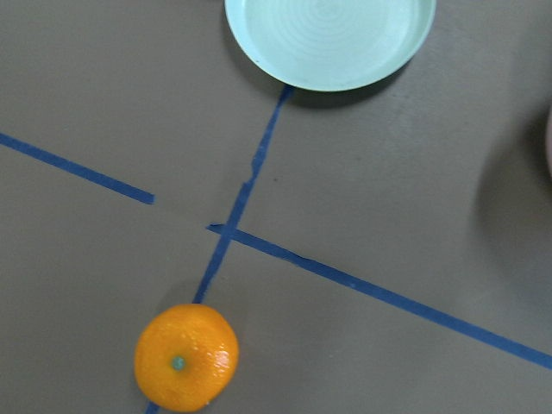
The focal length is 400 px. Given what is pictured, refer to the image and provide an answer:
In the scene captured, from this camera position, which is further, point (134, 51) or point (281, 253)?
point (134, 51)

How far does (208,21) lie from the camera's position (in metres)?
0.378

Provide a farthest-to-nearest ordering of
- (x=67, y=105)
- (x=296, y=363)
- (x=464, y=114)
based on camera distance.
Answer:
(x=67, y=105) → (x=464, y=114) → (x=296, y=363)

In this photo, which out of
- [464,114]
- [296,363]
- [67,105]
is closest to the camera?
[296,363]

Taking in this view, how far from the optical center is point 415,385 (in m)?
0.312

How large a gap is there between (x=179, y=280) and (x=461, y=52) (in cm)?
31.9

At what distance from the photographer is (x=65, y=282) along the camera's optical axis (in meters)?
0.345

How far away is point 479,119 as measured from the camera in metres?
0.344

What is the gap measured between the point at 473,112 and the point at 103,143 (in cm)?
33.1

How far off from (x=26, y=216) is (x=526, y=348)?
43.6cm

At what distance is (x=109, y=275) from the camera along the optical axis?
1.126ft

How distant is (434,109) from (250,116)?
161 millimetres

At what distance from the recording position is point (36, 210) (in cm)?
35.7

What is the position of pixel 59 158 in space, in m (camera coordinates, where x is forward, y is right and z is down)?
(0.364, -0.199, -0.043)

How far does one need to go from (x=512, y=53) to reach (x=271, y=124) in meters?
0.223

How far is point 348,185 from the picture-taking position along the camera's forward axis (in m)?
0.342

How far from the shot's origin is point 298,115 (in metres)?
0.356

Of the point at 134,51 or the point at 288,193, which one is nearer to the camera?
the point at 288,193

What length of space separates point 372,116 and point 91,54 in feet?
0.886

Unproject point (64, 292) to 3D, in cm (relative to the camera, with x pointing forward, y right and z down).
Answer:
(34.3, -18.3, 7.5)

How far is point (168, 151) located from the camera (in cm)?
35.8

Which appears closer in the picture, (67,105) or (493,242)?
(493,242)

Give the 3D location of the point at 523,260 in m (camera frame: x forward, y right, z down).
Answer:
(0.323, 0.199, 0.045)
